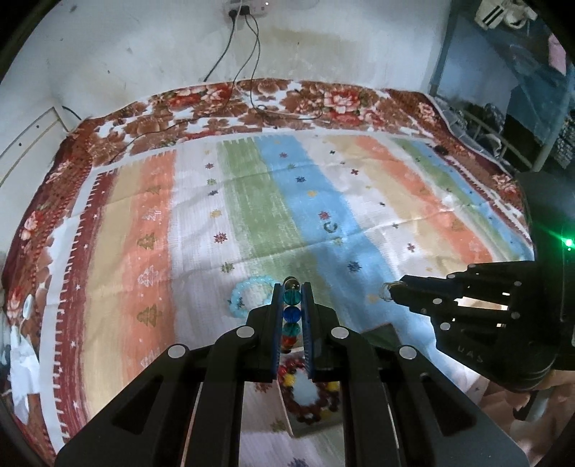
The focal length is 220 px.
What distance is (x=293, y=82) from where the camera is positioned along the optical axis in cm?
81.4

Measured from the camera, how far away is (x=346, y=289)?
0.320m

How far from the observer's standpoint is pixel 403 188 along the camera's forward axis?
1.664 ft

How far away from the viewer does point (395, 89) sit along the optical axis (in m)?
0.929

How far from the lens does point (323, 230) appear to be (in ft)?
1.283

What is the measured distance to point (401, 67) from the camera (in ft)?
2.881

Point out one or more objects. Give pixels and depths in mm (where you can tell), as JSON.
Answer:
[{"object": "small silver ring", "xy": [329, 225]}, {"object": "multicolour bead bracelet", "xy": [292, 313]}, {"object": "open box", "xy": [288, 414], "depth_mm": 198}, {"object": "light blue bead bracelet", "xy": [247, 294]}, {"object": "floral blanket", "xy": [215, 103], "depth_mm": 720}, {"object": "striped cloth", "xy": [251, 215], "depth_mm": 397}]

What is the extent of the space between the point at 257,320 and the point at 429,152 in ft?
3.138

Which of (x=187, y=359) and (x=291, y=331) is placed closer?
(x=187, y=359)

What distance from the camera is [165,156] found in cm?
49.9

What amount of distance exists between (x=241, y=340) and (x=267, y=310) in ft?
0.080

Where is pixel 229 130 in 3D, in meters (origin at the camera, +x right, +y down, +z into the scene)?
(-0.190, -0.329, 0.609)

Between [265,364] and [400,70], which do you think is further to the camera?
[400,70]

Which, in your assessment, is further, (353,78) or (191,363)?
(353,78)

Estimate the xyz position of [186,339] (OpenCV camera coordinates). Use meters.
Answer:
(-0.136, 0.132, 0.242)

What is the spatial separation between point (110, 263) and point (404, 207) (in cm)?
61.5

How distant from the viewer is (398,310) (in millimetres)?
296

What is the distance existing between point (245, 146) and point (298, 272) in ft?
1.304
